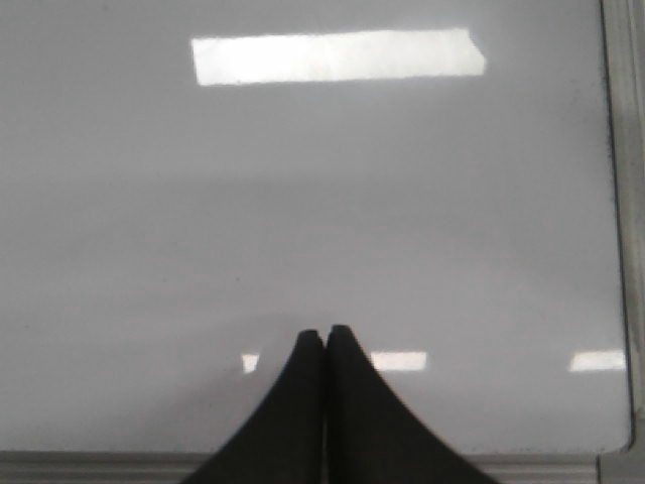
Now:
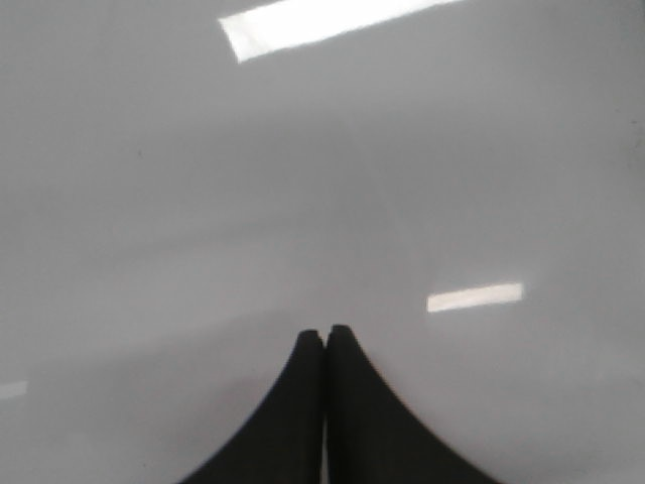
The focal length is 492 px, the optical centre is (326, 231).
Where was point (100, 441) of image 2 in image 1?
out of view
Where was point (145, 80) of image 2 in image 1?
out of view
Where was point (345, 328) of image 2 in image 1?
on the gripper
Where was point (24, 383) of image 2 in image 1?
out of view
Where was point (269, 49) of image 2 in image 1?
out of view
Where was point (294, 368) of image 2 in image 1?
on the gripper
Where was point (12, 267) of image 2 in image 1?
out of view
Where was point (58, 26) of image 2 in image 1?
out of view
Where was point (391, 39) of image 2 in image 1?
out of view
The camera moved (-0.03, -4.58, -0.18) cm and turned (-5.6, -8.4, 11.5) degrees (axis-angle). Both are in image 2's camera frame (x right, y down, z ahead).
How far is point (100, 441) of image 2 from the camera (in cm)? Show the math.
In image 1: out of view, so can't triangulate
Depth by eye ≈ 16.7 cm
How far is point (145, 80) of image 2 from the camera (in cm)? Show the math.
In image 1: out of view, so can't triangulate
Depth by eye ≈ 16.7 cm
